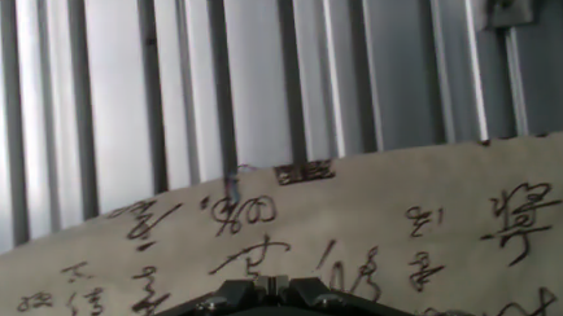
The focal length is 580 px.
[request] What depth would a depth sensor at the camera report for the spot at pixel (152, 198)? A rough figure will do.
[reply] The depth is 321 mm.
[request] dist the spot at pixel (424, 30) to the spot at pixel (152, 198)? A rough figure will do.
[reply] About 178 mm apart.
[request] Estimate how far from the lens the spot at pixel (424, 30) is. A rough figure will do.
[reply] The spot at pixel (424, 30) sits about 327 mm away.
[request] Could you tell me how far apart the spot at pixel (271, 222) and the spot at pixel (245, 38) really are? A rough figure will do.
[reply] Estimated: 104 mm.
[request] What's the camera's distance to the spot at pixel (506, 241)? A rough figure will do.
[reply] It's 319 mm away.
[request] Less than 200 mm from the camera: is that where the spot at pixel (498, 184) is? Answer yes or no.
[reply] No
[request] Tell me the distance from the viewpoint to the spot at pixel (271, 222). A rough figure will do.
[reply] The spot at pixel (271, 222) sits about 317 mm away.
